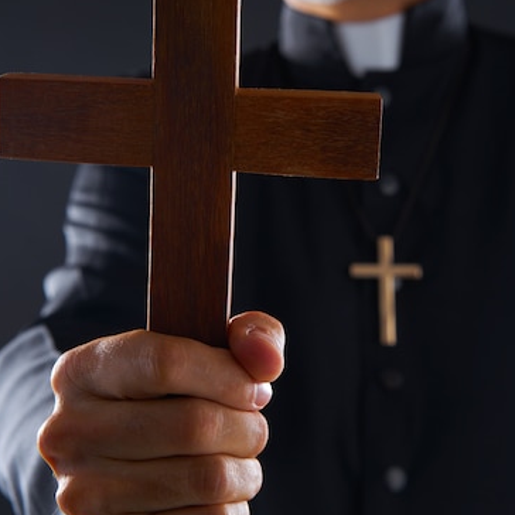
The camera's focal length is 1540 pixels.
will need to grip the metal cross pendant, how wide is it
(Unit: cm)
4.5 centimeters.

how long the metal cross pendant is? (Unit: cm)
7.2 centimeters.

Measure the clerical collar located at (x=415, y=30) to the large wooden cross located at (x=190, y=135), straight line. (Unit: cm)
40.6 centimeters.

